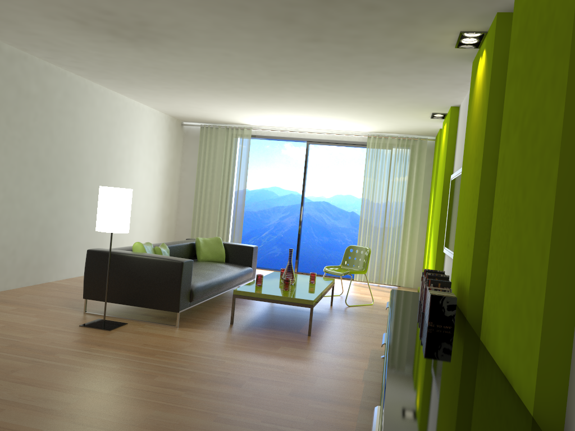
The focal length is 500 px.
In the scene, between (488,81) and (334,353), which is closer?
(488,81)

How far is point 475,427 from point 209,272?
448 centimetres

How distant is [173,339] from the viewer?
4.24 m

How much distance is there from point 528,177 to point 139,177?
693 cm

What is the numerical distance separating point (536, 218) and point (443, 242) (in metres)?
4.38

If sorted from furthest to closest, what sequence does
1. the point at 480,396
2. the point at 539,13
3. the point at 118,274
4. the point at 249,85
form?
the point at 249,85, the point at 118,274, the point at 539,13, the point at 480,396

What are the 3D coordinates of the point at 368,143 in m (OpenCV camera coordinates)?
(1.42, -1.27, 8.73)

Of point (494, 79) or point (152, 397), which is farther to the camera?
point (494, 79)

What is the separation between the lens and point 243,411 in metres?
2.91

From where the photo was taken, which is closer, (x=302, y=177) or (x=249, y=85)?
(x=249, y=85)

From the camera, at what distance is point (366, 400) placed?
327cm

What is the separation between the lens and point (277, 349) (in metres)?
4.22

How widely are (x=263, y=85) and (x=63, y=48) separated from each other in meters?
2.20

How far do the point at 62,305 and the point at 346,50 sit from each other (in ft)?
12.3

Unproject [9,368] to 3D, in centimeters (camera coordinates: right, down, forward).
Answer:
(-181, 100, 324)

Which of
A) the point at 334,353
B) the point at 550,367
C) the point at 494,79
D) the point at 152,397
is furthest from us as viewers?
the point at 334,353

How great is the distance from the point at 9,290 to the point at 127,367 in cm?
287

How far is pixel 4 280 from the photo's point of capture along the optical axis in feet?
18.0

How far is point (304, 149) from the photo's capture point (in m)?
15.3

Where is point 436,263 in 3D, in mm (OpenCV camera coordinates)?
(1843, 596, 6180)

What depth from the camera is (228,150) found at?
9.24m

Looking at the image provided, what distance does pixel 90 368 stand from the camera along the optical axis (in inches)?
133

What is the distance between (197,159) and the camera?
9521 mm
